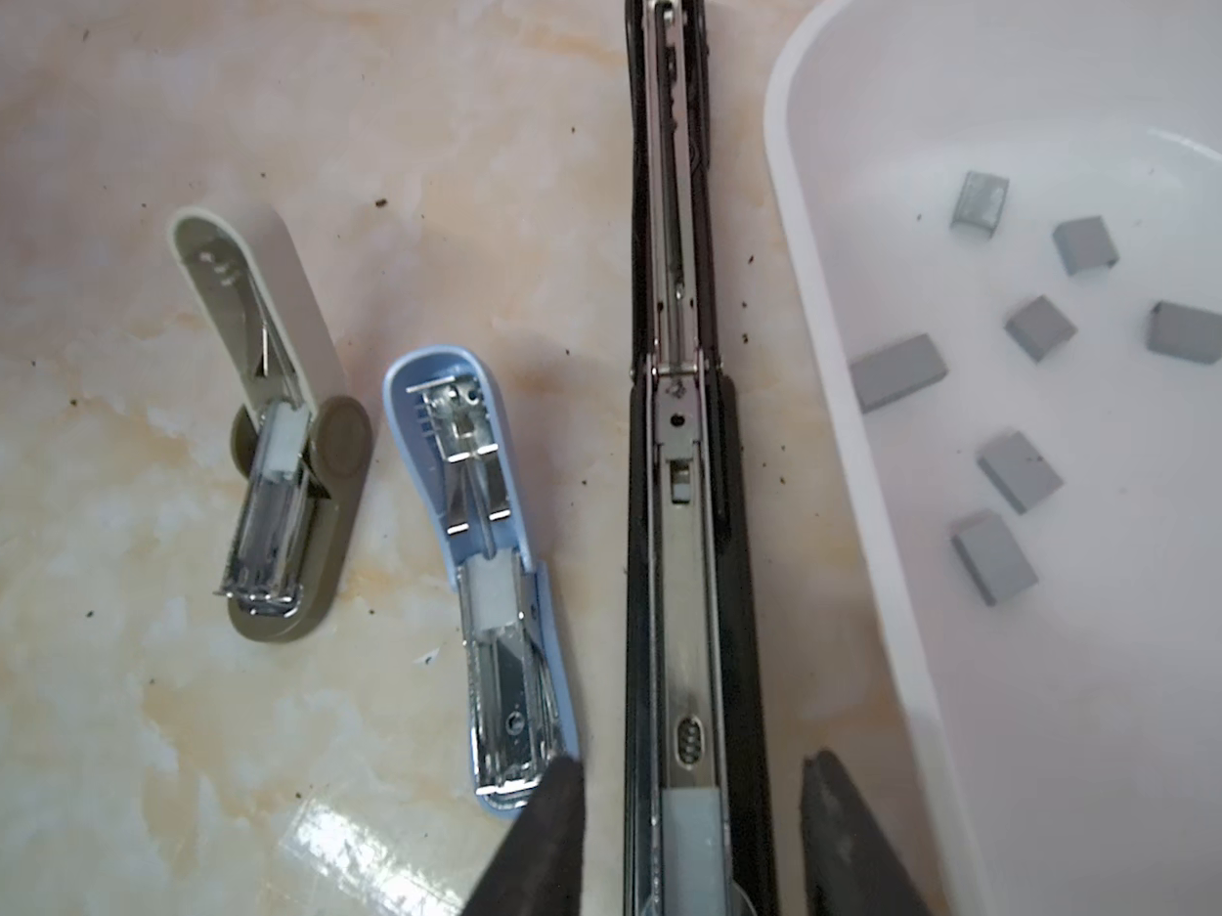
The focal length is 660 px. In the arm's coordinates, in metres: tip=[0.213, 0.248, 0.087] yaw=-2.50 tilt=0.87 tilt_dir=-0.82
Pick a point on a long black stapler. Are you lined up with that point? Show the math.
Long black stapler: pixel (684, 396)
Going straight down, the gripper lands at: (708, 763)
Offset right in the image ≈ -0.005 m
Offset up in the image ≈ 0.080 m
Image right, in the arm's axes = (cos(yaw), sin(yaw)) = (cos(-2.50), sin(-2.50)) = (-0.801, -0.598)
Image up, in the arm's axes = (-sin(yaw), cos(yaw)) = (0.598, -0.801)
Move = offset right × image right + offset up × image up = -0.005 × (-0.801, -0.598) + 0.080 × (0.598, -0.801) = (0.052, -0.061) m
Target = tip + move = (0.213, 0.248) + (0.052, -0.061) = (0.265, 0.187) m
Distance to move = √(0.052² + (-0.061)²) = 0.080 m
Lined up (within 0.02 m)? 0.080 ≥ 0.02, so no
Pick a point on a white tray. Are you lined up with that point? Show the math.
White tray: pixel (779, 132)
Going straight down, the gripper lands at: (708, 763)
Offset right in the image ≈ 0.021 m
Offset up in the image ≈ 0.124 m
Image right, in the arm's axes = (cos(yaw), sin(yaw)) = (cos(-2.50), sin(-2.50)) = (-0.801, -0.598)
Image up, in the arm's axes = (-sin(yaw), cos(yaw)) = (0.598, -0.801)
Move = offset right × image right + offset up × image up = 0.021 × (-0.801, -0.598) + 0.124 × (0.598, -0.801) = (0.057, -0.112) m
Target = tip + move = (0.213, 0.248) + (0.057, -0.112) = (0.270, 0.136) m
Distance to move = √(0.057² + (-0.112)²) = 0.126 m
Lined up (within 0.02 m)? 0.126 ≥ 0.02, so no
